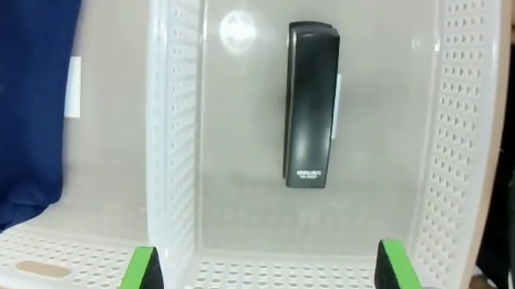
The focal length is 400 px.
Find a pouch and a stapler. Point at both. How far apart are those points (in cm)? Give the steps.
Pouch: at (11, 86), depth: about 25.2 cm
Stapler: at (312, 120), depth: about 25.9 cm
Gap across the image: about 21.7 cm
Depth gap = 25.9 - 25.2 = 0.7 cm
Total distance = sqrt(gap across the image^2 + depth gap^2) = sqrt(21.7^2 + 0.7^2) = 21.7 cm
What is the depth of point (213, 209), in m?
0.323
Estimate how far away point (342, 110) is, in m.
0.306
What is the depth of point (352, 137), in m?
0.309
